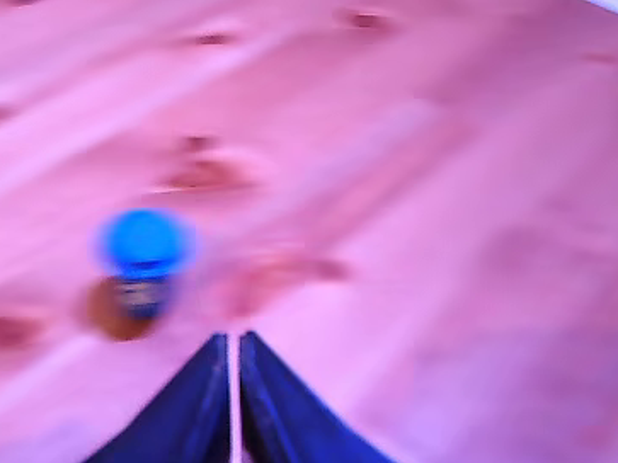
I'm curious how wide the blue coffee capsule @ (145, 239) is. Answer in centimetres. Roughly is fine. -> Roughly 3 centimetres.
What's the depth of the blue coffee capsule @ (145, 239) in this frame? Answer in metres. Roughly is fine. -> Roughly 0.31 metres.
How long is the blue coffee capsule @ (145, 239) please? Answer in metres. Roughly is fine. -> Roughly 0.05 metres.
